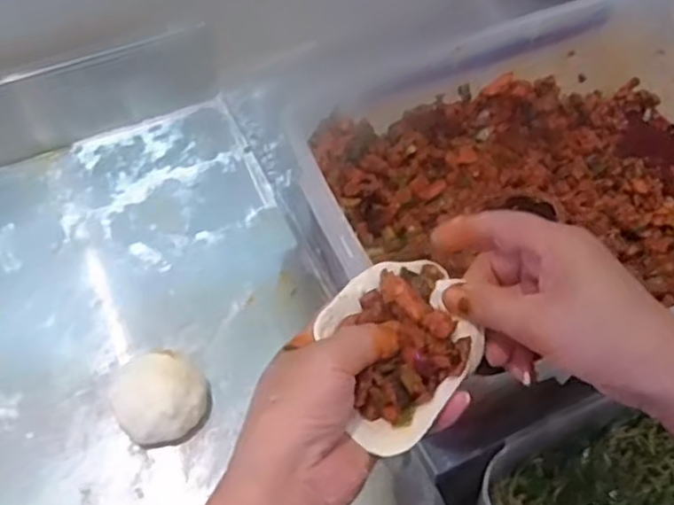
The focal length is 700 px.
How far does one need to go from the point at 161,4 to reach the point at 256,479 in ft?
2.199

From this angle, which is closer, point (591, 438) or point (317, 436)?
point (317, 436)

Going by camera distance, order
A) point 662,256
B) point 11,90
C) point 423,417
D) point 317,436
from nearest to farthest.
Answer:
point 317,436, point 423,417, point 662,256, point 11,90

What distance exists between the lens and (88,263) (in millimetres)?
657

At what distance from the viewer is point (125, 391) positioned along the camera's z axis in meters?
0.550

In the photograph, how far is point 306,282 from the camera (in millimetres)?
649

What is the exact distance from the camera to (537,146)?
66.9 cm

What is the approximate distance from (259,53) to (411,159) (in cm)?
32.9

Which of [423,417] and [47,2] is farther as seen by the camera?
[47,2]

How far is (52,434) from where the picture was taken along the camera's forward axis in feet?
1.861

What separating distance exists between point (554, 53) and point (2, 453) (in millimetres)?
601

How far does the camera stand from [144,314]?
629mm

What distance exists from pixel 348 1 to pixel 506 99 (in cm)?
27.1

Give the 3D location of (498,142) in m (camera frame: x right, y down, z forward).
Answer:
(0.151, -0.103, 0.654)

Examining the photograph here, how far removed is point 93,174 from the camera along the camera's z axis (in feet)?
2.362

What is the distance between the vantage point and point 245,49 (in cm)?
84.9

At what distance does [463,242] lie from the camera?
15.39 inches

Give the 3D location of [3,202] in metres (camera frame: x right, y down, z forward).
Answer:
(-0.332, -0.050, 0.700)

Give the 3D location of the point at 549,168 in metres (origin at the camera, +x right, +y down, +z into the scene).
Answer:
(0.194, -0.077, 0.642)

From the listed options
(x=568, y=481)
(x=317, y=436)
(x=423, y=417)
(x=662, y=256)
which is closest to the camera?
(x=317, y=436)

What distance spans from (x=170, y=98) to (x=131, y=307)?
0.892 ft

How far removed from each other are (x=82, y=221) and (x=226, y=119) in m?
0.191

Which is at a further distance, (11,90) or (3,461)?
(11,90)
